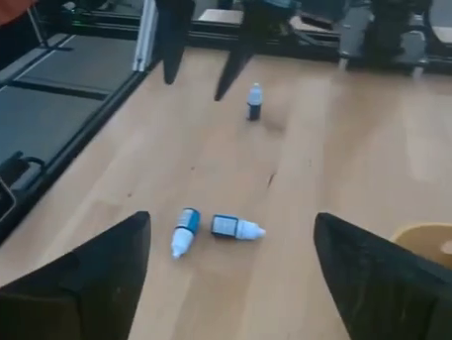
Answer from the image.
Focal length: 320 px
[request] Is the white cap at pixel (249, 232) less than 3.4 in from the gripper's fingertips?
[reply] No
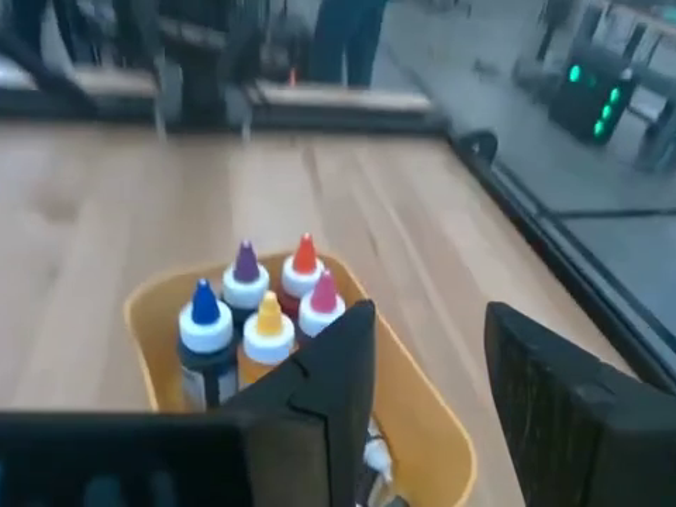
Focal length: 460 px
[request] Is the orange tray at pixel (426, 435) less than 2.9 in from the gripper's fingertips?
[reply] No
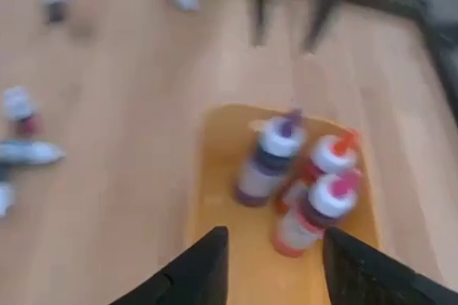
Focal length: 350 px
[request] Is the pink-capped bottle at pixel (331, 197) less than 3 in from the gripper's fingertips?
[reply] No
